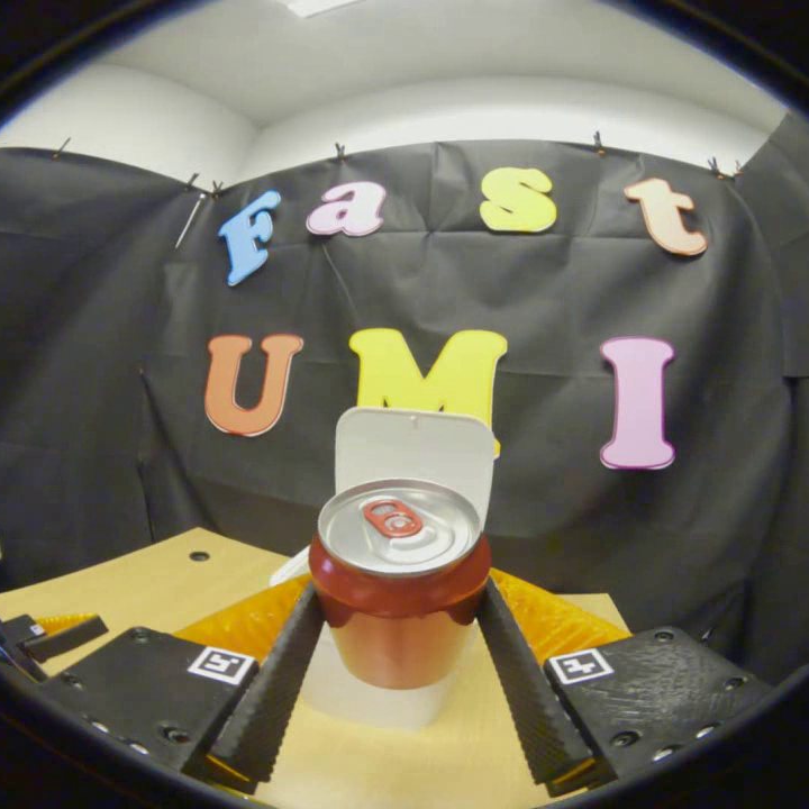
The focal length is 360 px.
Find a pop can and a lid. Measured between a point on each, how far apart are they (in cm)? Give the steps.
Pop can: pixel (399, 554), depth ~ 10.6 cm
Lid: pixel (419, 445), depth ~ 42.0 cm
Offset across the image ~ 2.0 cm
Depth offset = 42.0 - 10.6 = 31.4 cm
Straight-line distance = sqrt(offset across the image**2 + depth offset**2) = sqrt(2.0**2 + 31.4**2) = 31.5 cm
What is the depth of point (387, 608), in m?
0.10
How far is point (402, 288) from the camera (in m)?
0.79
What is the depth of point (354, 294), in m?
0.82
